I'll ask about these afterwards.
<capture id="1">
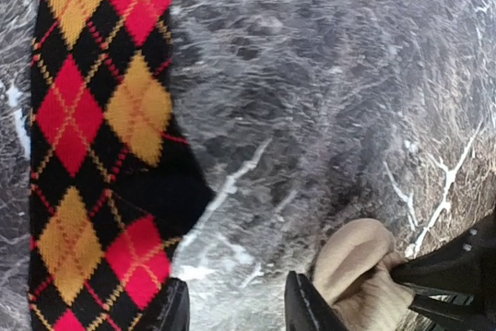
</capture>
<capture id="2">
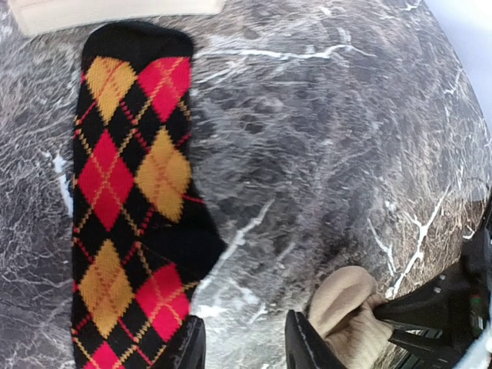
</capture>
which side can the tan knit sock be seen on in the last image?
Right
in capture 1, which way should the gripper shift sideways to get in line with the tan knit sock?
Right
